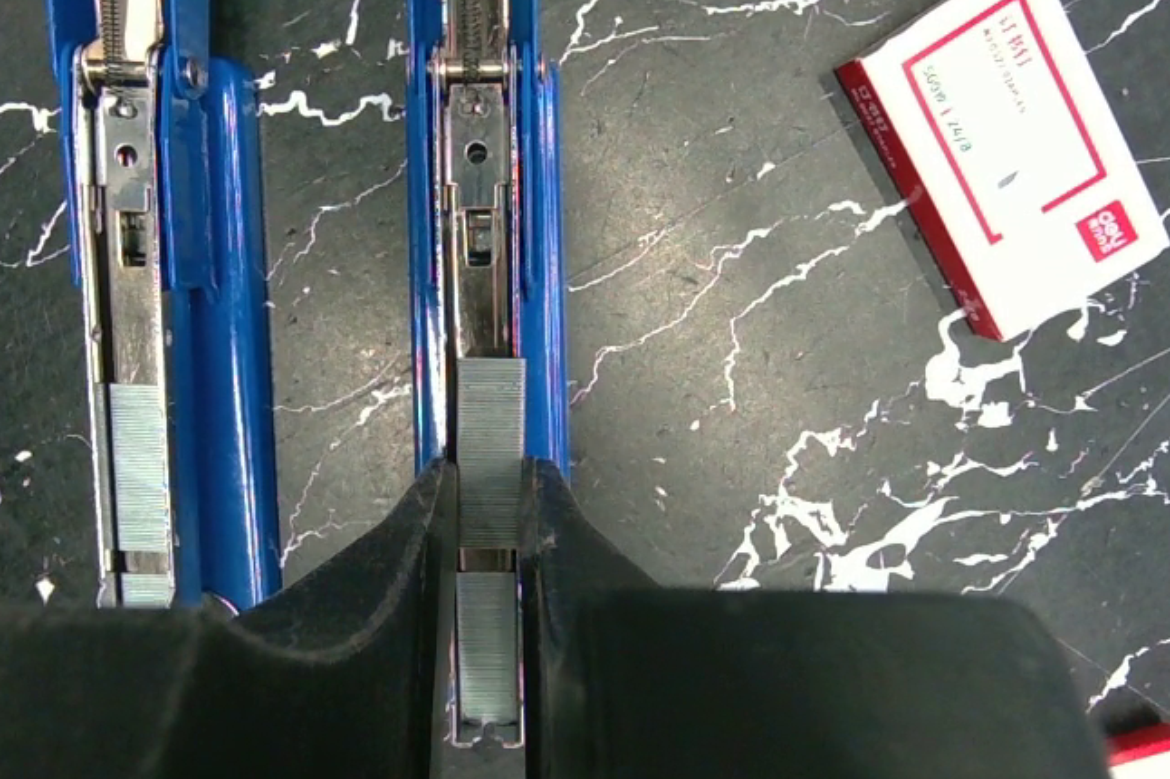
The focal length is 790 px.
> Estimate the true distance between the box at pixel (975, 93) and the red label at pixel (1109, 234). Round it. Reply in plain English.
About 4 cm apart.
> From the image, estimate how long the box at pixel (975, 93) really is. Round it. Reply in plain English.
That's around 7 cm.
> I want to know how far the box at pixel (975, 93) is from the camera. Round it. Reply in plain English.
Looks like 16 cm.
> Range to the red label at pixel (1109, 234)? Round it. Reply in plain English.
The depth is 16 cm.
